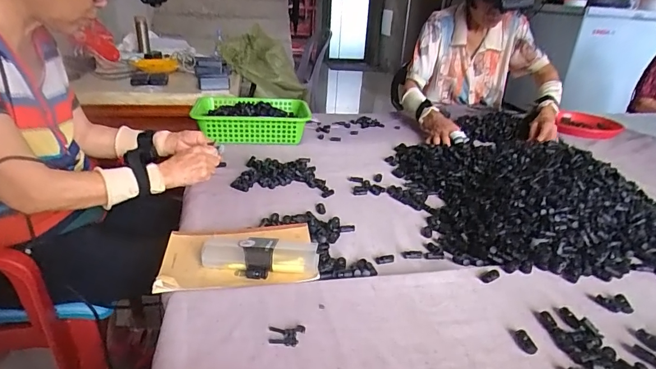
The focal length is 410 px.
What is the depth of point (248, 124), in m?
1.064
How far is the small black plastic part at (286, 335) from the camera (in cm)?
44.8
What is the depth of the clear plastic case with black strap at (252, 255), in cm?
55.9
